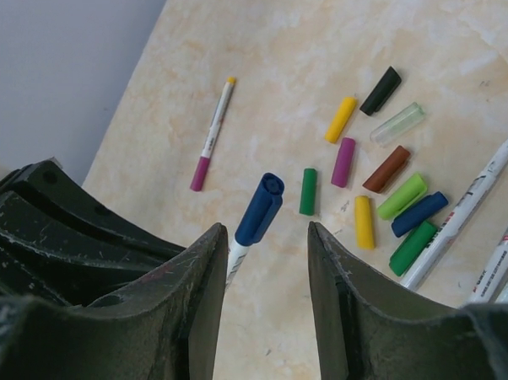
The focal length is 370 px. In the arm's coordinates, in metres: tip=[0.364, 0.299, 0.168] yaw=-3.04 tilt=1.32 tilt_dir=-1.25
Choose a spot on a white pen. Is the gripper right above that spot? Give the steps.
White pen: pixel (482, 184)
Where the gripper would land: (400, 267)
Error right in the picture ≈ 0.060 m
Error up in the picture ≈ 0.046 m
Picture right, in the arm's axes = (cos(yaw), sin(yaw)) = (cos(-3.04), sin(-3.04)) = (-0.995, -0.101)
Picture up, in the arm's axes = (-sin(yaw), cos(yaw)) = (0.101, -0.995)
Move = error right * picture right + error up * picture up = 0.060 * (-0.995, -0.101) + 0.046 * (0.101, -0.995) = (-0.055, -0.052) m
New position = tip + move = (0.364, 0.299) + (-0.055, -0.052) = (0.309, 0.247) m
Length of the move = sqrt((-0.055)^2 + (-0.052)^2) = 0.076 m
Lined up (within 0.02 m)? 0.076 >= 0.02, so no
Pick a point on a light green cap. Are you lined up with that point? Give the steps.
Light green cap: pixel (410, 192)
Where the gripper would land: (400, 267)
Error right in the picture ≈ 0.014 m
Error up in the picture ≈ 0.051 m
Picture right, in the arm's axes = (cos(yaw), sin(yaw)) = (cos(-3.04), sin(-3.04)) = (-0.995, -0.101)
Picture up, in the arm's axes = (-sin(yaw), cos(yaw)) = (0.101, -0.995)
Move = error right * picture right + error up * picture up = 0.014 * (-0.995, -0.101) + 0.051 * (0.101, -0.995) = (-0.009, -0.052) m
New position = tip + move = (0.364, 0.299) + (-0.009, -0.052) = (0.355, 0.247) m
Length of the move = sqrt((-0.009)^2 + (-0.052)^2) = 0.053 m
Lined up (within 0.02 m)? 0.053 >= 0.02, so no
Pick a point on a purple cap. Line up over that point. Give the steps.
Purple cap: pixel (341, 173)
Where the gripper would land: (400, 267)
Error right in the picture ≈ -0.039 m
Error up in the picture ≈ 0.078 m
Picture right, in the arm's axes = (cos(yaw), sin(yaw)) = (cos(-3.04), sin(-3.04)) = (-0.995, -0.101)
Picture up, in the arm's axes = (-sin(yaw), cos(yaw)) = (0.101, -0.995)
Move = error right * picture right + error up * picture up = -0.039 * (-0.995, -0.101) + 0.078 * (0.101, -0.995) = (0.047, -0.074) m
New position = tip + move = (0.364, 0.299) + (0.047, -0.074) = (0.411, 0.225) m
Length of the move = sqrt(0.047^2 + (-0.074)^2) = 0.088 m
Already lined up (within 0.02 m)? 0.088 >= 0.02, so no
